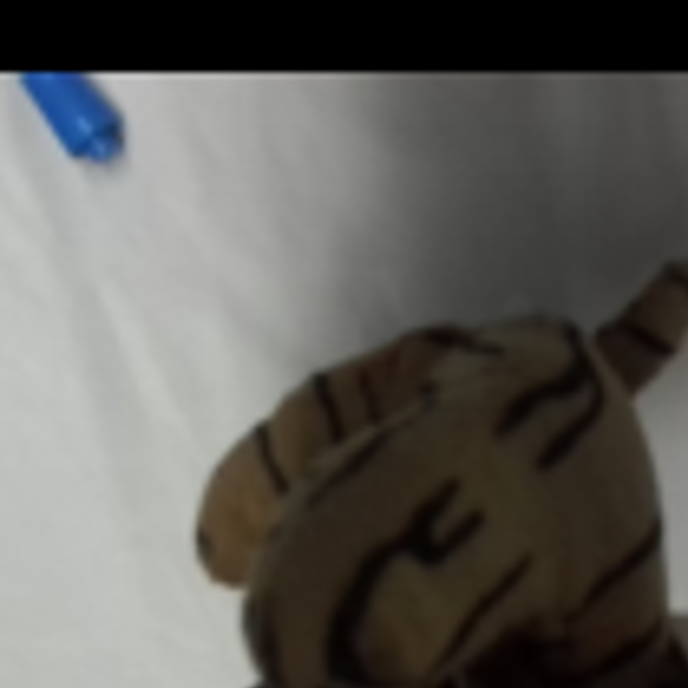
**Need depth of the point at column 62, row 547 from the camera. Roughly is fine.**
29 centimetres

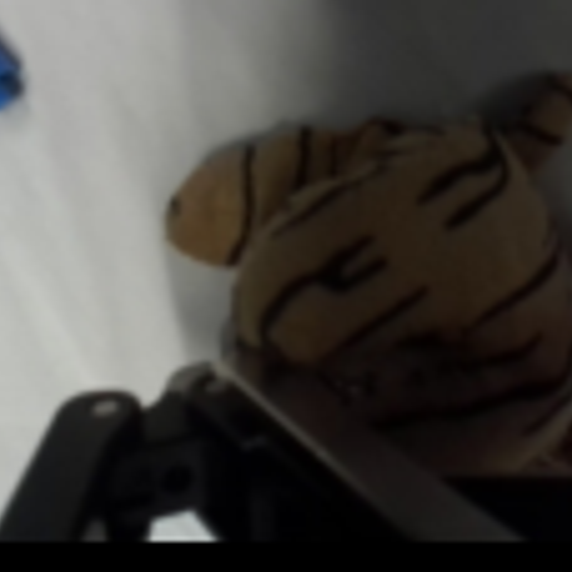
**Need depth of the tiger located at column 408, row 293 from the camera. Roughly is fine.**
11 centimetres

